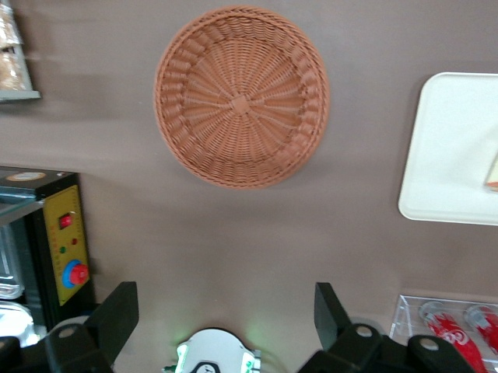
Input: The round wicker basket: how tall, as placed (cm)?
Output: 5.3 cm
